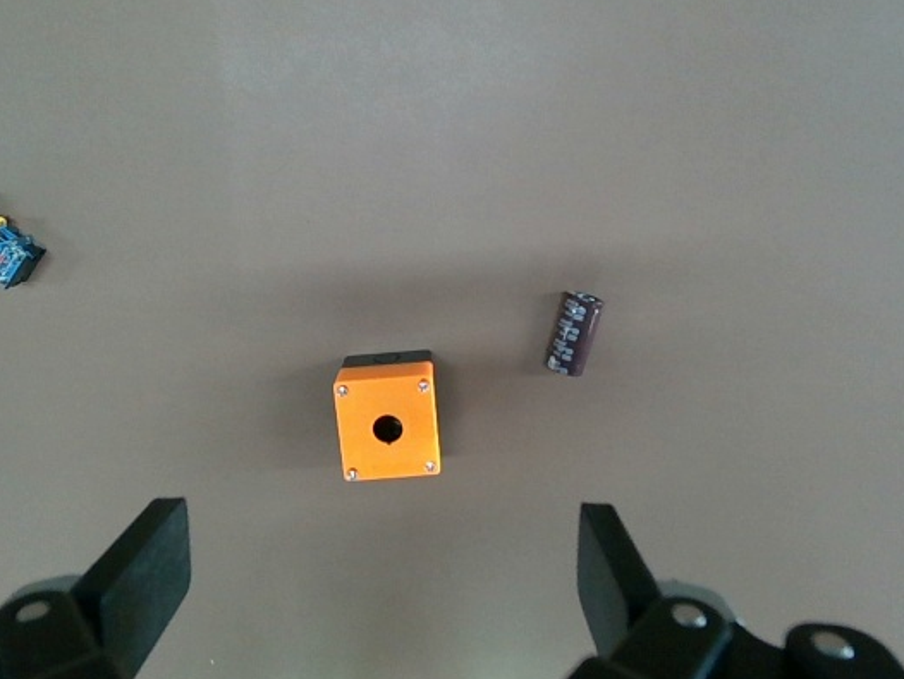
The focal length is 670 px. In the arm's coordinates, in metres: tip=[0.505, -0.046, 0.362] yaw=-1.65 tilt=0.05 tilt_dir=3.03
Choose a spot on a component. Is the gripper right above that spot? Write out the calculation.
Component: at (385, 399)
Where the gripper would land: (416, 278)
Error right in the picture ~ -0.023 m
Error up in the picture ~ -0.079 m
Picture right, in the arm's axes = (cos(yaw), sin(yaw)) = (cos(-1.65), sin(-1.65)) = (-0.079, -0.997)
Picture up, in the arm's axes = (-sin(yaw), cos(yaw)) = (0.997, -0.079)
Move = error right * picture right + error up * picture up = -0.023 * (-0.079, -0.997) + (-0.079) * (0.997, -0.079) = (-0.077, 0.029) m
Goal = tip + move = (0.505, -0.046) + (-0.077, 0.029) = (0.428, -0.017) m
Distance to move = sqrt((-0.077)**2 + 0.029**2) = 0.082 m
Lined up (within 0.02 m)? 0.082 >= 0.02, so no
